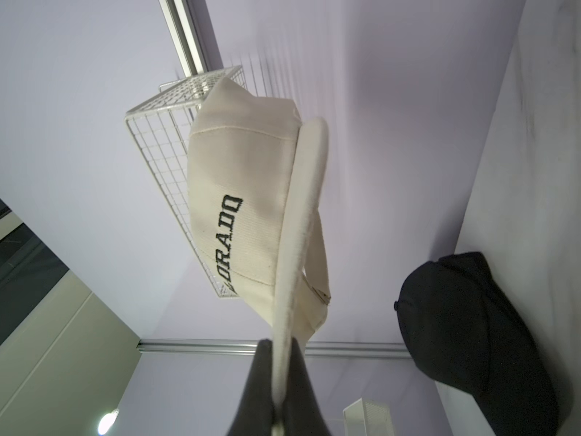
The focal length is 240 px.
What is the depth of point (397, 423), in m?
0.614
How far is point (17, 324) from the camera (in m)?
1.452
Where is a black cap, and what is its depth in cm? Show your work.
Position in the image: (466, 336)
Endpoints: (437, 380), (526, 327)
Span in pixels = √((526 − 437)² + (380 − 327)²) = 104 px
Real span ≈ 14.0 cm
Depth = focal length × real span ÷ span in pixels = 240 × 14.0 ÷ 104 = 32.3 cm
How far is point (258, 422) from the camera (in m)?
0.059
